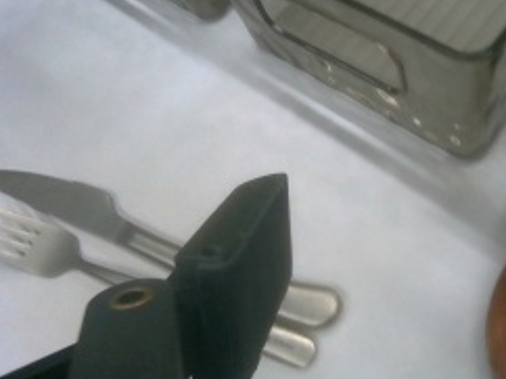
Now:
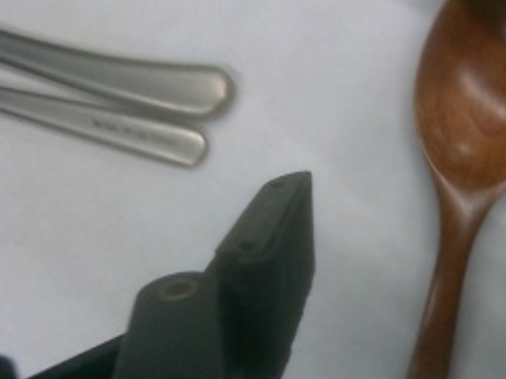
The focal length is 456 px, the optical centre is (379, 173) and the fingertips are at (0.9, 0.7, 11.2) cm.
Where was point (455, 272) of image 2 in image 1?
out of view
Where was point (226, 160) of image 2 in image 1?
[330, 365]
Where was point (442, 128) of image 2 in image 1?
out of view
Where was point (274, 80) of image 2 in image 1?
[374, 301]
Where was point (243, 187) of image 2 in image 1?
out of view
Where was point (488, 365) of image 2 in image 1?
out of view
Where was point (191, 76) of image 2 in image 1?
[311, 294]
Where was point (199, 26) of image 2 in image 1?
[320, 253]
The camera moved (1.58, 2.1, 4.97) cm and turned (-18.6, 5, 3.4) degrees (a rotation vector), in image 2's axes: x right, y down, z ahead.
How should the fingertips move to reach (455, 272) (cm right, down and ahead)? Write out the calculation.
In image 1: out of view, so can't triangulate
Estimated depth: about 13.1 cm
Right of the camera = (x - centre x) * depth / focal length = (455 - 379) * 13.1 / 456 = 2.2 cm
Down from the camera = (y - centre y) * depth / focal length = (272 - 173) * 13.1 / 456 = 2.8 cm
Offset = (right, down, depth) - fingertips = (2.2, 2.8, 13.1) - (0.9, 0.7, 11.2) = (1.3, 2.1, 1.9) cm
Between the fingers? no
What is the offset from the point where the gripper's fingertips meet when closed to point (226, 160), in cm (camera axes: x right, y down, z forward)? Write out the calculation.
In image 1: (330, 365)
Lens distortion: small
Without the rotation = (330, 365) rotated by (18.6, -5, -3.4) degrees = (301, 211)
Parallax in x = 301 - 226 = 75 px
Pixels from centre = 301 - 379 = -78 px
Depth = (focal length * move right - pixels from centre * move ahead) / parallax = (456 * 1.58 - (-78) * 4.97) / 75 = (720.48 - (-387.66)) / 75 = 1108.14 / 75 = 14.8 cm
Right of the camera = (x - centre x) * depth / focal length = (226 - 379) * 14.8 / 456 = -5.0 cm
Down from the camera = (y - centre y) * depth / focal length = (160 - 173) * 14.8 / 456 = -0.4 cm
Offset = (right, down, depth) - fingertips = (-5.0, -0.4, 14.8) - (0.9, 0.7, 11.2) = (-5.9, -1.1, 3.6) cm
Between the fingers? no
